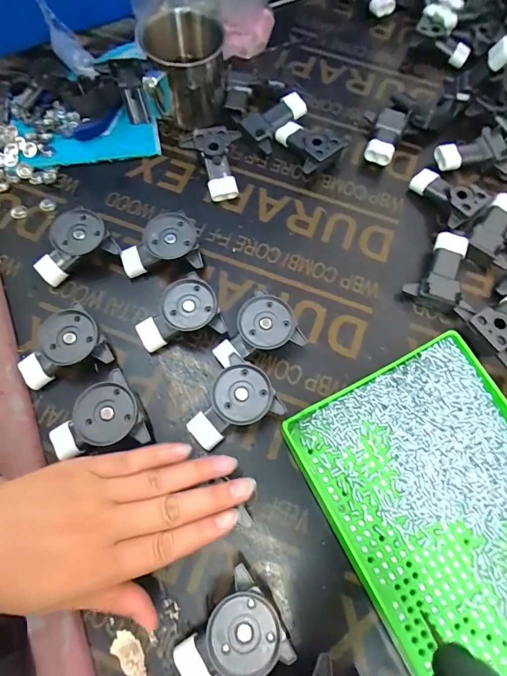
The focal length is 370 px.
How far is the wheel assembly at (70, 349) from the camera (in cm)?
28.5
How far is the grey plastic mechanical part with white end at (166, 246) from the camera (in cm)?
31.8
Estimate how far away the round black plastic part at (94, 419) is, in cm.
26.7
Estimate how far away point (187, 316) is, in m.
0.282
